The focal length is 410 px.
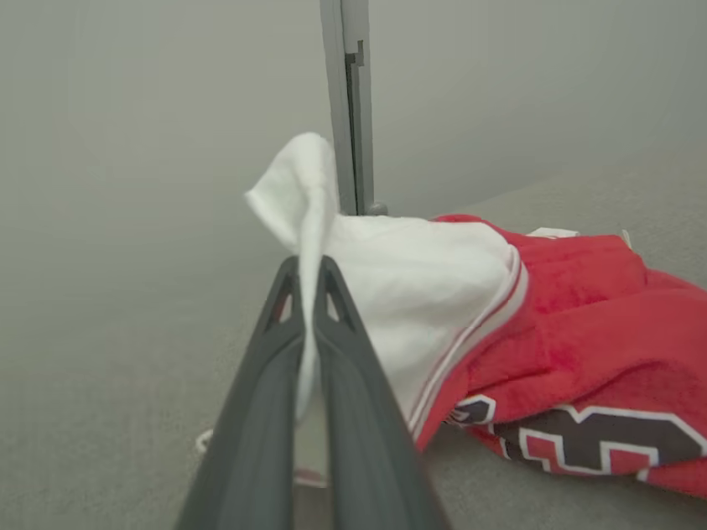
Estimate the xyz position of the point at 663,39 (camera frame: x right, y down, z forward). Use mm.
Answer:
(559, -405, 736)

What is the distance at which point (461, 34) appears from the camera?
0.589 meters

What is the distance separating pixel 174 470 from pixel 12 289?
0.505 metres

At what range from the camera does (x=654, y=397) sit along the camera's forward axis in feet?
0.595

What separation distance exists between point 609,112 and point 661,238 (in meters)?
0.544

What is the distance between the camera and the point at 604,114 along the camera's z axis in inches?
30.64

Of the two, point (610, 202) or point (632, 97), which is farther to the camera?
point (632, 97)

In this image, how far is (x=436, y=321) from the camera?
0.155 metres

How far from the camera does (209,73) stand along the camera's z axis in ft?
1.606

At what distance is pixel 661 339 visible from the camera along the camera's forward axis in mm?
191

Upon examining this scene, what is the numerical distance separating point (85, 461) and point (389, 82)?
0.565 m

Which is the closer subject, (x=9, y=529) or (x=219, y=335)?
(x=9, y=529)

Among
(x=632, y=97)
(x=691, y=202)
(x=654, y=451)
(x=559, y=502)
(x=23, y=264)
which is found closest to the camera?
(x=654, y=451)

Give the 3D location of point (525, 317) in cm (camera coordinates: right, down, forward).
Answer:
(7.6, 2.3, 19.0)

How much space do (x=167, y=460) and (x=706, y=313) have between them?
278 millimetres

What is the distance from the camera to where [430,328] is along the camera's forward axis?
0.506ft

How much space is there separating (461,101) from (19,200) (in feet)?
2.122

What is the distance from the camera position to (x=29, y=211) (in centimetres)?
48.9

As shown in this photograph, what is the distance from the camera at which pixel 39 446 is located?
9.04 inches

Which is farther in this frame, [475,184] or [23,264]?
[475,184]

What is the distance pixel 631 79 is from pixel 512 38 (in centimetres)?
29.4

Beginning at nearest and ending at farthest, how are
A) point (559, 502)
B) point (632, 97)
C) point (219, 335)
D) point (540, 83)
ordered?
point (559, 502), point (219, 335), point (540, 83), point (632, 97)

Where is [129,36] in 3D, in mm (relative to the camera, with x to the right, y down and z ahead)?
(-259, -265, 436)
